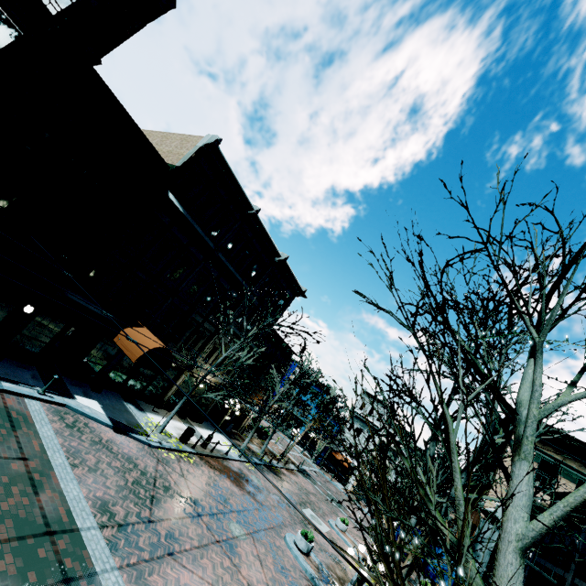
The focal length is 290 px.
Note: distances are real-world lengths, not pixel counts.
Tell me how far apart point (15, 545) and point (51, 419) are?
5.89m

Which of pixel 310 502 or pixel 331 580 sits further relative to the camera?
pixel 310 502

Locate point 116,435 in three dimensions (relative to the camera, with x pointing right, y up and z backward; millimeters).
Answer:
(-8173, -6602, -13586)

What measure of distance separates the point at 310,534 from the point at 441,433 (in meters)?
17.4

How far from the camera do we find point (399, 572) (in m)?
2.48

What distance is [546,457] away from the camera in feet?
59.5

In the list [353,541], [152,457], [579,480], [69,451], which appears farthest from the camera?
[353,541]

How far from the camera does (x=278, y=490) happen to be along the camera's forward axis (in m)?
3.60

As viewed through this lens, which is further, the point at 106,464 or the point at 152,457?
the point at 152,457

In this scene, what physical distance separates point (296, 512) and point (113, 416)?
565 inches

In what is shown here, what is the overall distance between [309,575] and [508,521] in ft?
51.9

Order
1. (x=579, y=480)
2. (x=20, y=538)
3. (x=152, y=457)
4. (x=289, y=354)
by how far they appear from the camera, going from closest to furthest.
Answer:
1. (x=20, y=538)
2. (x=152, y=457)
3. (x=579, y=480)
4. (x=289, y=354)

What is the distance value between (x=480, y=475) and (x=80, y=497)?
13780 millimetres

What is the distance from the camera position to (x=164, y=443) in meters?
15.8

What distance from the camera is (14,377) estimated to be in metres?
11.9

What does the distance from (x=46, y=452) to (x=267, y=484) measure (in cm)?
1638

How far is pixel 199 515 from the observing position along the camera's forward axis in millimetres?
12305

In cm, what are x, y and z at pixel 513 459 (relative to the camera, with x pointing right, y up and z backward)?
(225, -170, -299)

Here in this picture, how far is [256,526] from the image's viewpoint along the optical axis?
48.5 feet

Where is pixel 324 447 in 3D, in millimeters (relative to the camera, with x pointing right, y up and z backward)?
(5172, -25259, -47969)

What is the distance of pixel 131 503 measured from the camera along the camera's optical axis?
10.2 meters

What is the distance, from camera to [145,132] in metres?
20.3

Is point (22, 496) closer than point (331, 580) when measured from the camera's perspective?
Yes
